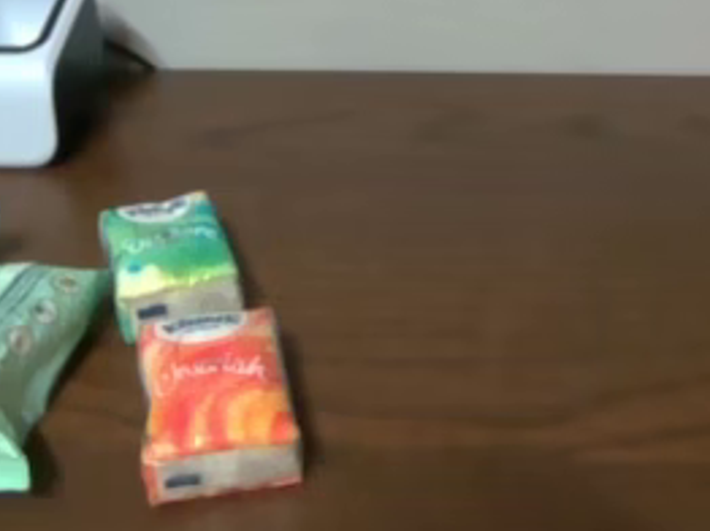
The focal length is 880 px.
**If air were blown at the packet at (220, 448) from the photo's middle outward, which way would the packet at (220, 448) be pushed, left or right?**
Left.

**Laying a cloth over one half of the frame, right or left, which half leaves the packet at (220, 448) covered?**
Left.

